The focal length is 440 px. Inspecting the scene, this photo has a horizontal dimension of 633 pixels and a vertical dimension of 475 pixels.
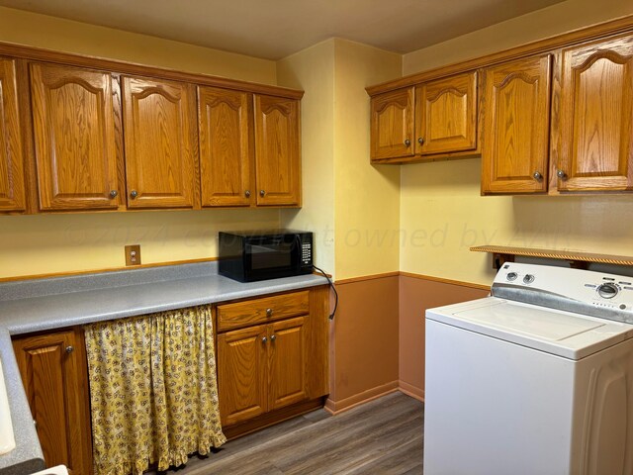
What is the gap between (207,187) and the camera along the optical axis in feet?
8.48

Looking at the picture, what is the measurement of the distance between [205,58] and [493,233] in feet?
6.80

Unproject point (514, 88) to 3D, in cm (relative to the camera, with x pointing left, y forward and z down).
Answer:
(-93, 208, -70)

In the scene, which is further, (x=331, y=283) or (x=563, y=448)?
(x=331, y=283)

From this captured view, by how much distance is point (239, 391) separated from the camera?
8.17 ft

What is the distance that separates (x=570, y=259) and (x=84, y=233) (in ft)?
8.29

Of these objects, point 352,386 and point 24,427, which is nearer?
point 24,427

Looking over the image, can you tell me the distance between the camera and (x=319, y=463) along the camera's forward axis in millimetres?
2336

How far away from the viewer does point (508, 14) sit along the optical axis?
2344 mm

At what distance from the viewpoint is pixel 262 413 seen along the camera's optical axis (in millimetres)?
2588

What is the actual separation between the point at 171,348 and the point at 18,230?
3.35 ft

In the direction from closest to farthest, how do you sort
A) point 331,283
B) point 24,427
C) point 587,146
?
point 24,427 → point 587,146 → point 331,283

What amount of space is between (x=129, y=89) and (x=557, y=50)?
206 centimetres

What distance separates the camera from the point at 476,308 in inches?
80.6

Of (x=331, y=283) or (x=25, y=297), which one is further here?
(x=331, y=283)

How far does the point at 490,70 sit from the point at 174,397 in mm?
2265

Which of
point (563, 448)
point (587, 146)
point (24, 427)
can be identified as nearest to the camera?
point (24, 427)

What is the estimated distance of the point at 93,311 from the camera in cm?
203

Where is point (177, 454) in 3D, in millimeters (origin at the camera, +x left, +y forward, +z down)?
(714, 2277, 1115)

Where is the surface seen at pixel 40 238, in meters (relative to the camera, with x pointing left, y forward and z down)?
(1.47, 2.36, 0.01)

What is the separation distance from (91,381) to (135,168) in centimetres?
107

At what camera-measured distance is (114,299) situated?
2.26 meters

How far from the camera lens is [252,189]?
2.75m
